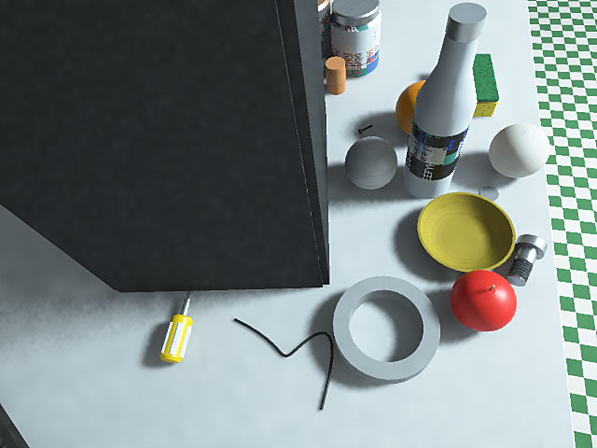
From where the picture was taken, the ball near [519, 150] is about four hundred seventy-two millimetres away.
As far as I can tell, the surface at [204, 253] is four hundred three millimetres from the camera.
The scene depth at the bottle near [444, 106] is three hundred ninety-five millimetres.
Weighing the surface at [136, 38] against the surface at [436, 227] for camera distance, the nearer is the surface at [136, 38].
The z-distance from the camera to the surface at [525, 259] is four hundred thirty-seven millimetres.
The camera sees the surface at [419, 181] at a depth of four hundred ninety-five millimetres.
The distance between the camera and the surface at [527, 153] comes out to four hundred seventy millimetres.
